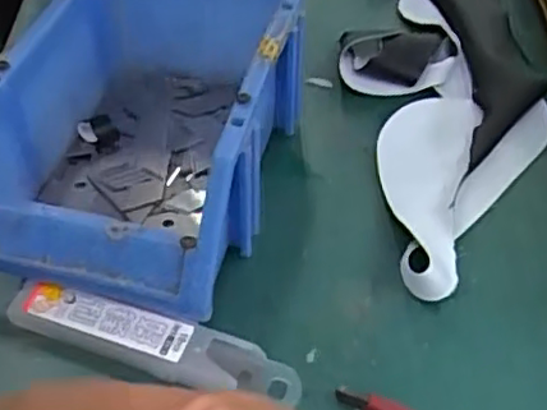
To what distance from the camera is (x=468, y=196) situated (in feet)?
1.264

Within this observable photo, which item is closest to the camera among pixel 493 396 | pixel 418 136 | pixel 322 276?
pixel 493 396

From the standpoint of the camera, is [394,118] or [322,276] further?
[394,118]

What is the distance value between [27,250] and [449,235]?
0.194 metres

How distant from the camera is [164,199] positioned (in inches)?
14.73

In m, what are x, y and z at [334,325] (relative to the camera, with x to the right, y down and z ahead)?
(0.026, 0.052, 0.335)

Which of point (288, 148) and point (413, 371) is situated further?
point (288, 148)

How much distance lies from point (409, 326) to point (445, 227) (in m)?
0.058

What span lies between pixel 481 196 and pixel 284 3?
136 mm

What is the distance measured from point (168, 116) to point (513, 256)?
19.4 centimetres

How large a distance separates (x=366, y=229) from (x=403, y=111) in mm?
89

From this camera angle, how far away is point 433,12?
501 millimetres

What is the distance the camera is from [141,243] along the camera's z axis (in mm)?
315

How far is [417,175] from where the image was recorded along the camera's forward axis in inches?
15.48

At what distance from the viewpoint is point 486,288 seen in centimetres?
35.4

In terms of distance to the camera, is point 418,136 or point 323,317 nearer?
point 323,317

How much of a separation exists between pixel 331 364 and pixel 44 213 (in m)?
0.137

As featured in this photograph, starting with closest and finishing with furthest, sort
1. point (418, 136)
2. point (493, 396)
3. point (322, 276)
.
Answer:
1. point (493, 396)
2. point (322, 276)
3. point (418, 136)

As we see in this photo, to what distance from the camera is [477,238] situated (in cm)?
37.1

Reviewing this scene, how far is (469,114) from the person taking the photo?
0.427 metres

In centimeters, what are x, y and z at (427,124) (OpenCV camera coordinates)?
(8.3, -4.4, 42.0)

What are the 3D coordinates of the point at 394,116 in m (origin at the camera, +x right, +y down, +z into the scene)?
(0.066, -0.048, 0.423)

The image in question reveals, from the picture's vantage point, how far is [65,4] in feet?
1.250
